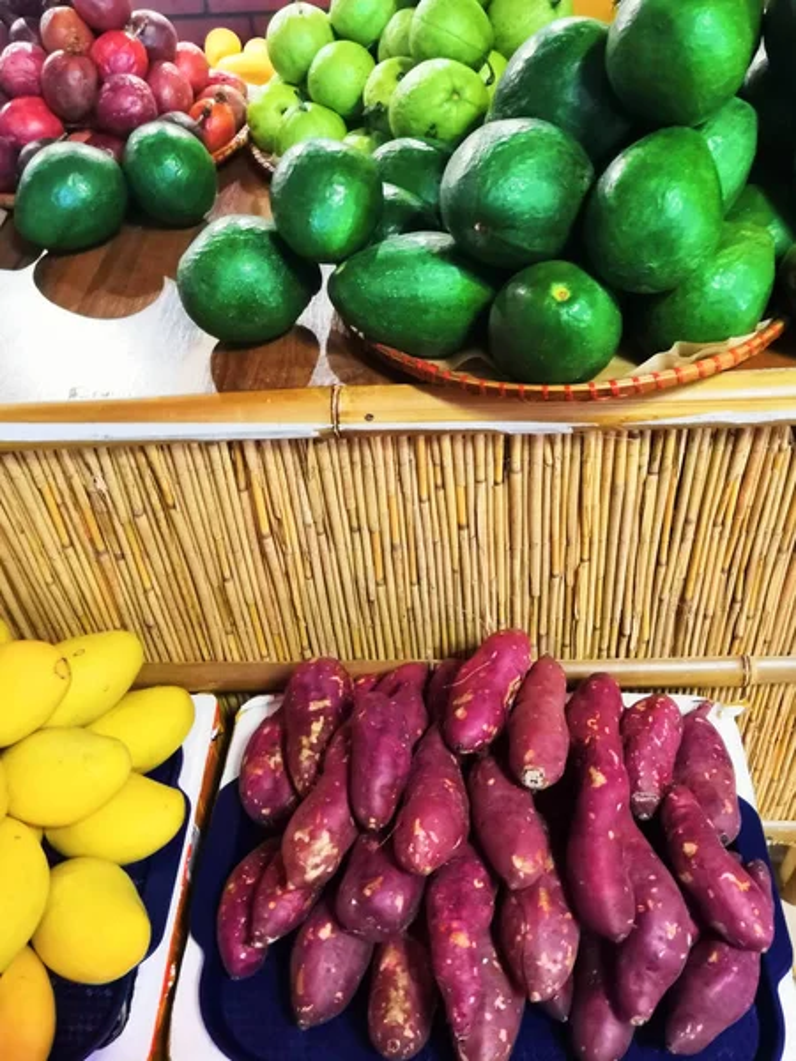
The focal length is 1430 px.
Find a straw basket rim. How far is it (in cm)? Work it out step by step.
Location: (591, 388)
Edges: (382, 359), (782, 331)
Size in the image = √((782 - 382)² + (359 - 331)²) = 401 px
True size ≈ 30.8 cm
Distance from the camera = focal length × true size / size in the image = 1430 × 30.8 / 401 = 109.8 cm
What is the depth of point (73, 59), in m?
1.53
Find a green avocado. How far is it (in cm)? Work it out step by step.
Location: (414, 294)
Edges: (329, 283), (490, 305)
Size in the image = √((490 - 329)² + (305 - 283)²) = 162 px
True size ≈ 12.9 cm
Distance from the camera = focal length × true size / size in the image = 1430 × 12.9 / 162 = 113.9 cm
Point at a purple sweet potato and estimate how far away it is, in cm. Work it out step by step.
Location: (650, 932)
Edges: (634, 823), (644, 1022)
Size in the image = √((644 - 634)² + (1022 - 823)²) = 199 px
True size ≈ 15.7 cm
Distance from the camera = focal length × true size / size in the image = 1430 × 15.7 / 199 = 112.8 cm
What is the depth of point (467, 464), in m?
1.23
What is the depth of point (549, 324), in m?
1.06
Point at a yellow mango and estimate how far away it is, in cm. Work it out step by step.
Location: (126, 824)
Edges: (55, 849), (184, 800)
Size in the image = √((184 - 55)² + (849 - 800)²) = 138 px
True size ≈ 12.0 cm
Distance from the camera = focal length × true size / size in the image = 1430 × 12.0 / 138 = 124.3 cm
